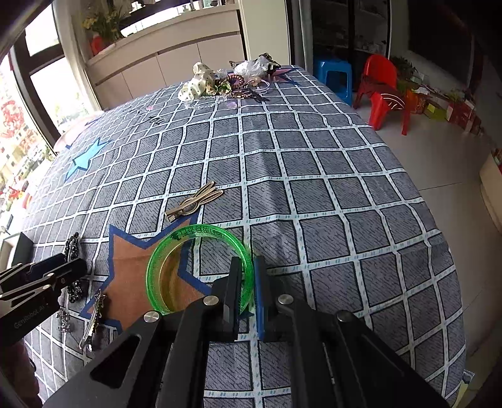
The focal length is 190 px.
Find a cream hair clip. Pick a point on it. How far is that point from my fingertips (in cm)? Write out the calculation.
Where the fingertips would meet: at (247, 267), depth ≈ 12.9 cm
Cream hair clip: at (194, 201), depth ≈ 16.9 cm
Forward = object depth − fingertip depth = 16.9 − 12.9 = 4.0 cm
Right of the fingertips ≈ -4.7 cm
Down from the fingertips ≈ -4.8 cm
Straight-line distance = √(forward² + right² + down²) = √(4.0² + (-4.7)² + (-4.8)²) = 7.8 cm
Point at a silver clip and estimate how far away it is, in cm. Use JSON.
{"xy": [94, 317], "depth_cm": 11.1}
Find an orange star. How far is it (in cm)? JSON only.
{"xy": [132, 276], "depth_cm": 13.7}
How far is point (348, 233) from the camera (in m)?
0.135
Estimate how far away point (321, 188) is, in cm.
16.4
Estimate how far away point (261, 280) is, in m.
0.095
